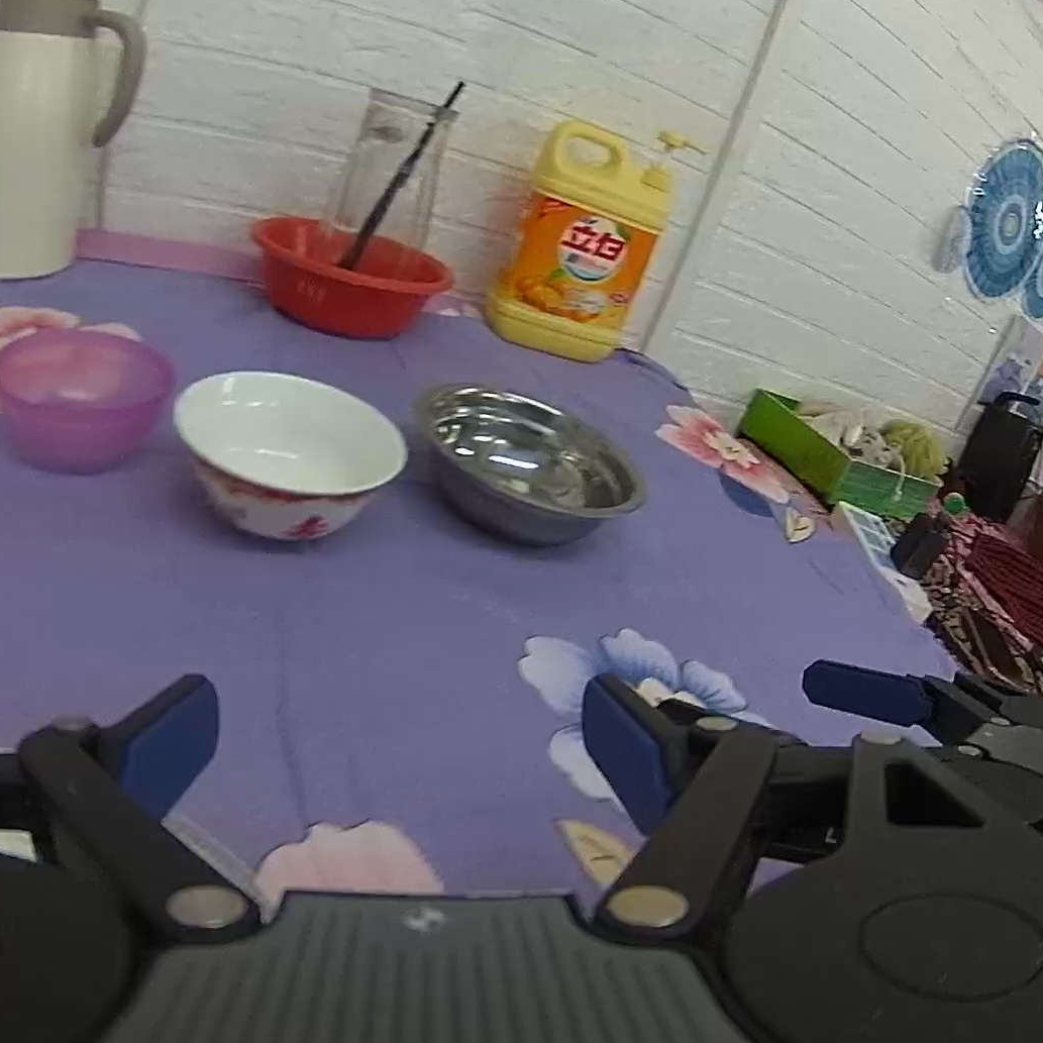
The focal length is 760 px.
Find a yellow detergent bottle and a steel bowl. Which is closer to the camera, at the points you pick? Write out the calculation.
Yellow detergent bottle: pixel (585, 247), depth ≈ 69.3 cm
Steel bowl: pixel (528, 460), depth ≈ 46.8 cm
Depths: 46.8 < 69.3
Closer to the camera: steel bowl
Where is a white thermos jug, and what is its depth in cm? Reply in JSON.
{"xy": [30, 135], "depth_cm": 47.5}
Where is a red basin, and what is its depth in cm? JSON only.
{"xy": [357, 281], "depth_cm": 56.0}
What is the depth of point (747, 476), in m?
0.643
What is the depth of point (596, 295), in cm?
72.3
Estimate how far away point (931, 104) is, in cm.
80.5
